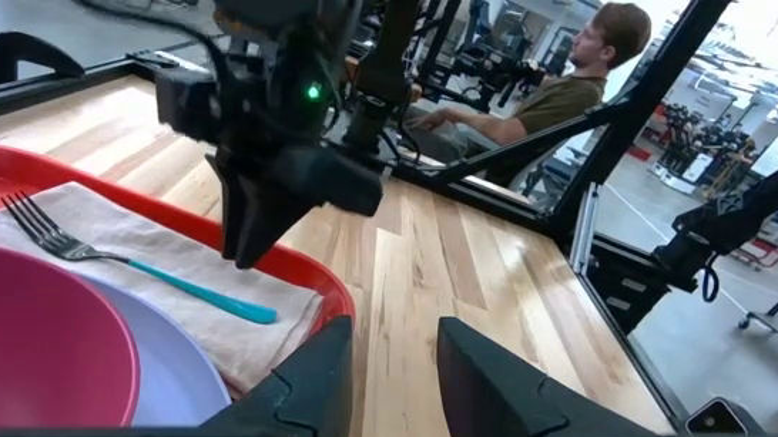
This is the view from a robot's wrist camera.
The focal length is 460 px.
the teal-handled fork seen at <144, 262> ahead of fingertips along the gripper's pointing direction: 0.232 m
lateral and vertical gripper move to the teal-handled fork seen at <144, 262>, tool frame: left 0.175 m, down 0.066 m
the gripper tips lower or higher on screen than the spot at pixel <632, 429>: higher
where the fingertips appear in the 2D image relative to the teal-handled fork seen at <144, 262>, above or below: below
